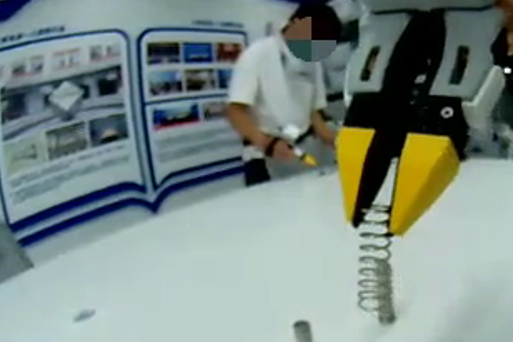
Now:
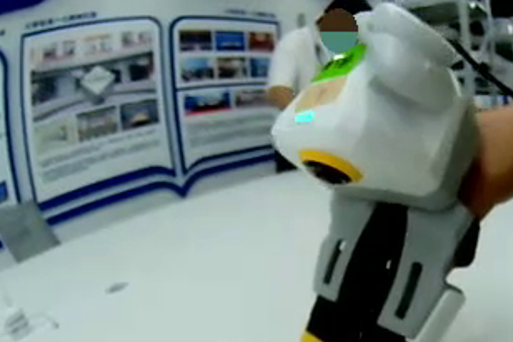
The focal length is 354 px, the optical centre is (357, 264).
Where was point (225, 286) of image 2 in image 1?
[196, 309]
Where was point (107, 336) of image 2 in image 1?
out of view
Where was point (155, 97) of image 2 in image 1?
[124, 112]
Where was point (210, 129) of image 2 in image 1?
[179, 143]
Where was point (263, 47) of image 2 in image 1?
[232, 58]
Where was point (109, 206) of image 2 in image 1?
[81, 225]
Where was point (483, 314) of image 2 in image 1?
[464, 328]
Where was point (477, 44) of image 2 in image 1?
hidden
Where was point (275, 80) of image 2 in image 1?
[242, 91]
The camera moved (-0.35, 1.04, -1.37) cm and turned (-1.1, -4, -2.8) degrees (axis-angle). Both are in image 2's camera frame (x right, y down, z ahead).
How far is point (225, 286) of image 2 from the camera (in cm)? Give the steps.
In image 1: (196, 309)
Lens distortion: too large to triangulate
Depth by eye: about 40.9 cm
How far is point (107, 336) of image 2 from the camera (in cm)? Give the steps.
In image 1: out of view, so can't triangulate
Depth by eye: about 30.8 cm
